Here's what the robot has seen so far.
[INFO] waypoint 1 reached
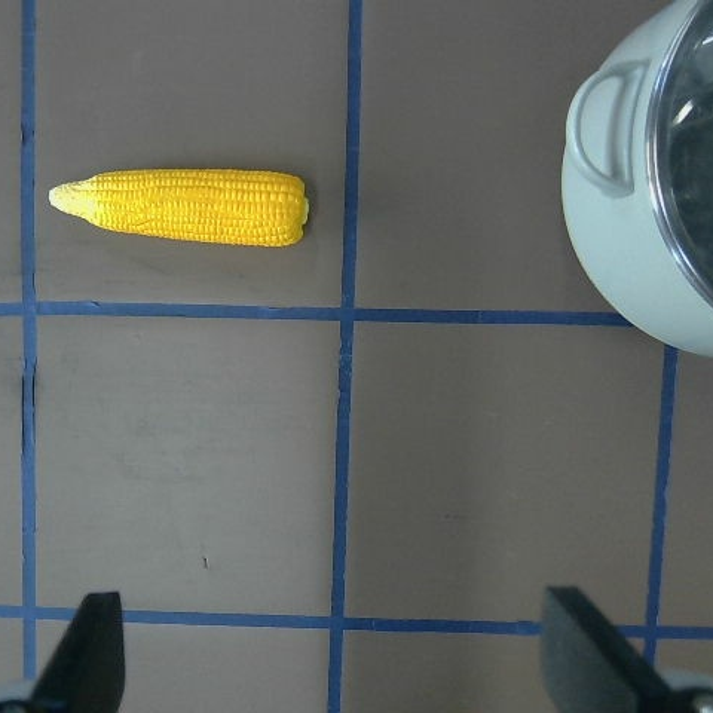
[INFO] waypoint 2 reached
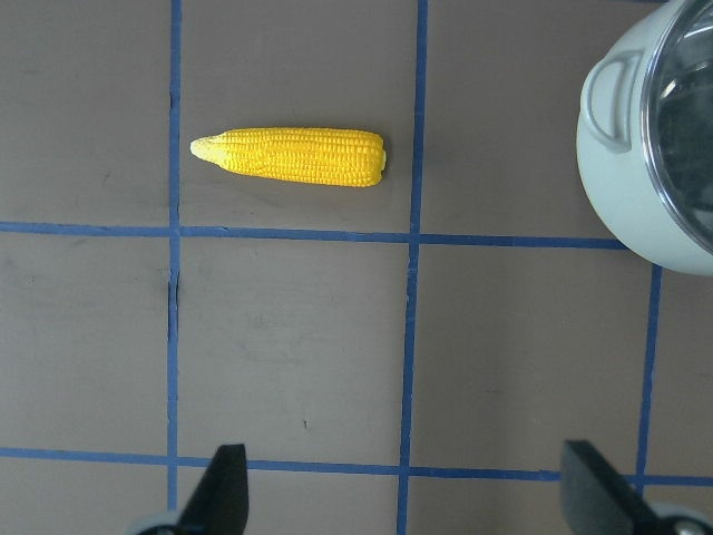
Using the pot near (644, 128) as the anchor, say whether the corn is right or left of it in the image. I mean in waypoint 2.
left
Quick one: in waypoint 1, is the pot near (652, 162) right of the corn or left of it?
right
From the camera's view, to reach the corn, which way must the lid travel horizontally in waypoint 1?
left
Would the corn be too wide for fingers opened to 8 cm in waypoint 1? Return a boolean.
false
